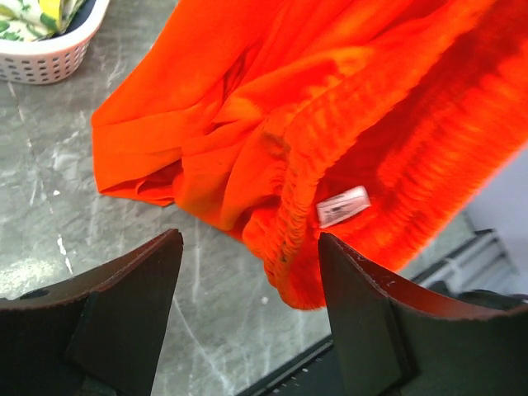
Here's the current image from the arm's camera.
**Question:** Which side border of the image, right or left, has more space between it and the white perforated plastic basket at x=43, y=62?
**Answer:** Right.

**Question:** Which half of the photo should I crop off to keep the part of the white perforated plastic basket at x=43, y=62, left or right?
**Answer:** Right.

